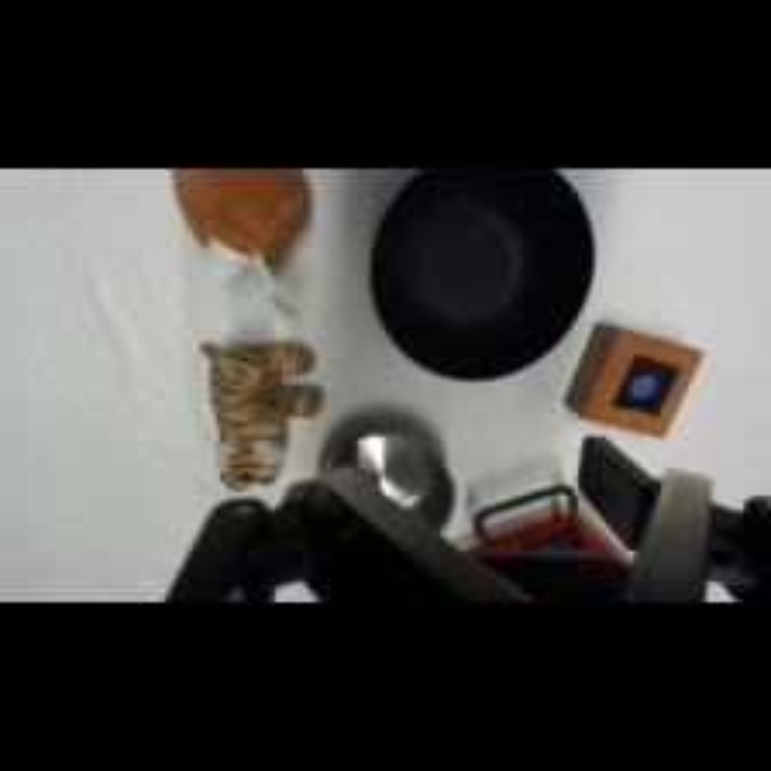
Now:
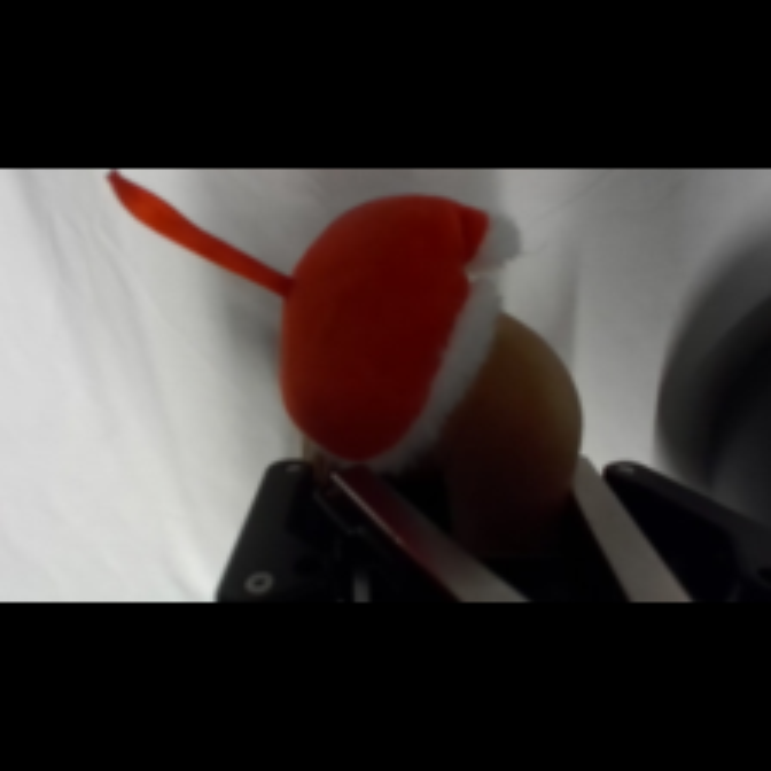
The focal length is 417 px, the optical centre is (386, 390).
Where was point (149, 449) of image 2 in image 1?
[93, 211]
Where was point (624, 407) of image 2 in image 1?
[351, 240]
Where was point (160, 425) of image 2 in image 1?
[101, 198]
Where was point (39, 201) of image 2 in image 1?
out of view
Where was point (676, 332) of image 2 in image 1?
[376, 202]
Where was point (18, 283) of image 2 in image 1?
out of view
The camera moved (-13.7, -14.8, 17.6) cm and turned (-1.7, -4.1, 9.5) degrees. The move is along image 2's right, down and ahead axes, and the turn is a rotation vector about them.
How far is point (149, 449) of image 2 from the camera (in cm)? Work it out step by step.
Match in image 1: (93, 211)
Lens distortion: small
Without the rotation = (93, 211) rotated by (1.7, 4.1, -9.5) degrees = (107, 252)
Parallax in y = 252 − 449 = -197 px
Pixels from centre = 252 − 390 = -138 px
Depth = (focal length × move down − pixels from centre × move ahead) ÷ parallax = (417 × (-14.8) − (-138) × 17.6) ÷ (-197) = (-6171.6 − (-2428.8)) ÷ (-197) = -3742.8 ÷ (-197) = 19.0 cm
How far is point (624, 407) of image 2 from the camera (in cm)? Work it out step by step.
Match in image 1: (351, 240)
Lens distortion: small
Without the rotation = (351, 240) rotated by (1.7, 4.1, -9.5) degrees = (355, 232)
Parallax in x = 355 − 624 = -269 px
Pixels from centre = 355 − 386 = -31 px
Depth = (focal length × move right − pixels from centre × move ahead) ÷ parallax = (417 × (-13.7) − (-31) × 17.6) ÷ (-269) = (-5712.9 − (-545.6)) ÷ (-269) = -5167.3 ÷ (-269) = 19.2 cm
